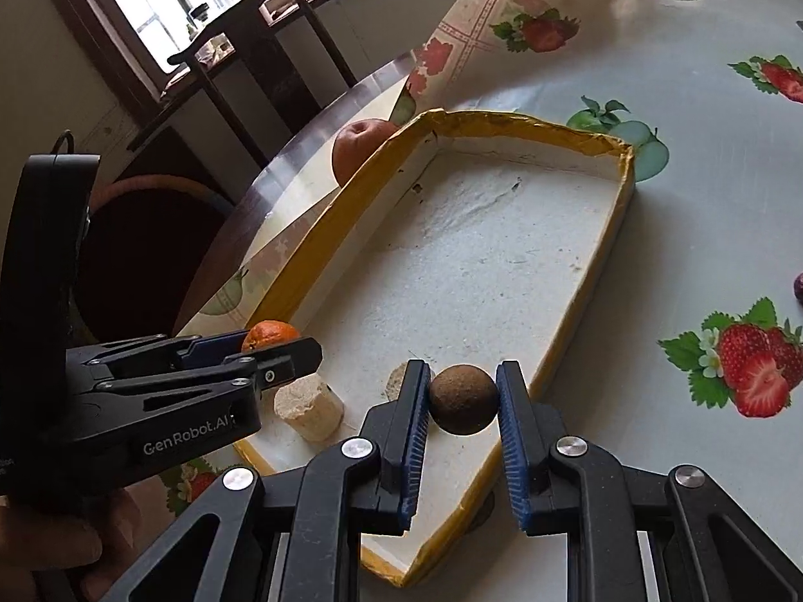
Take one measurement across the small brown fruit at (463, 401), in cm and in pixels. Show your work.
Actual span ~ 2.0 cm
Edges: (463, 364), (463, 435)
Apparent span = 435 - 364 = 71 px
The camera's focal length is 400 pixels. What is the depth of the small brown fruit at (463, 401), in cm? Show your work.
Depth = focal length * actual span / apparent span = 400 * 2.0 / 71 = 11.3 cm
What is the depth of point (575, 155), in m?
0.279
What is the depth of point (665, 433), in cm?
17.1
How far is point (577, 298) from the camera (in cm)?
19.0
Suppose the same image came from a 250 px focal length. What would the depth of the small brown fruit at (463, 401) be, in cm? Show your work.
Depth = focal length * actual span / apparent span = 250 * 2.0 / 71 = 7.0 cm
